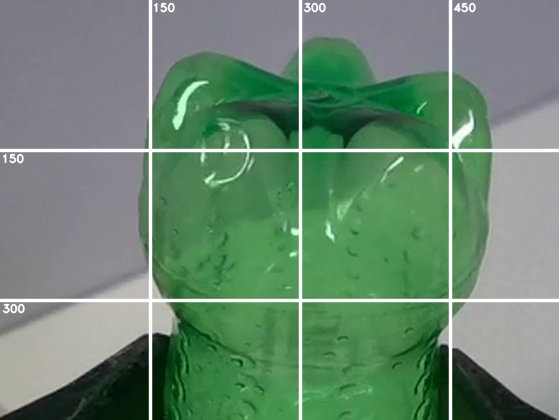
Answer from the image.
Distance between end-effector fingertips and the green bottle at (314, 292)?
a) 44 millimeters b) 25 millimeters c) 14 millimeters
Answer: a) 44 millimeters
